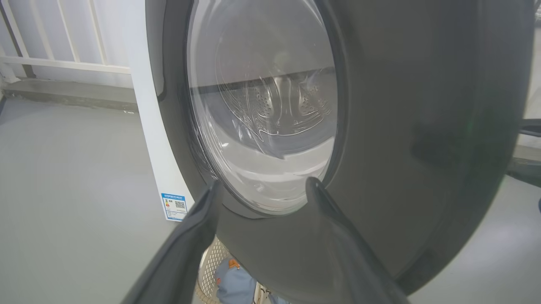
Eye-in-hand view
shallower of the spot at pixel column 48, row 214 and the spot at pixel column 96, row 55 - The spot at pixel column 48, row 214.
shallower of the spot at pixel column 87, row 22 and the spot at pixel column 83, row 196 - The spot at pixel column 83, row 196.
shallower of the spot at pixel column 155, row 142 and the spot at pixel column 92, row 39 - The spot at pixel column 155, row 142.
